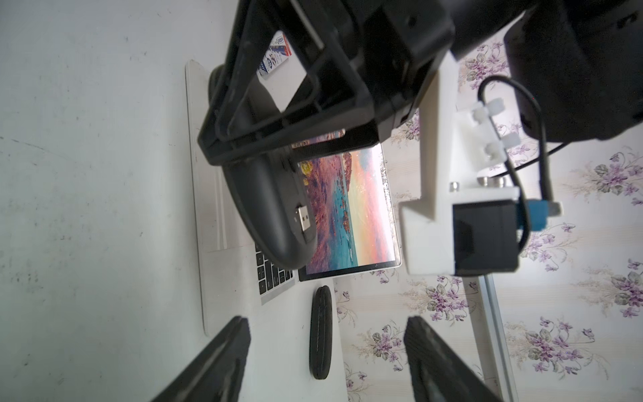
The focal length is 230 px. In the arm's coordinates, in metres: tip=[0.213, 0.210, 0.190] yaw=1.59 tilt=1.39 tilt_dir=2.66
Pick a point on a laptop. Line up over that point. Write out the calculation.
Laptop: pixel (248, 288)
Going straight down, the gripper lands at: (72, 336)
Offset right in the image ≈ 0.162 m
Offset up in the image ≈ 0.065 m
Image right, in the arm's axes = (cos(yaw), sin(yaw)) = (cos(1.59), sin(1.59)) = (-0.019, 1.000)
Image up, in the arm's axes = (-sin(yaw), cos(yaw)) = (-1.000, -0.019)
Move = offset right × image right + offset up × image up = 0.162 × (-0.019, 1.000) + 0.065 × (-1.000, -0.019) = (-0.068, 0.161) m
Goal = tip + move = (0.213, 0.210) + (-0.068, 0.161) = (0.145, 0.371) m
Length of the move = √((-0.068)² + 0.161²) = 0.175 m
Lined up already (within 0.02 m)? 0.175 ≥ 0.02, so no
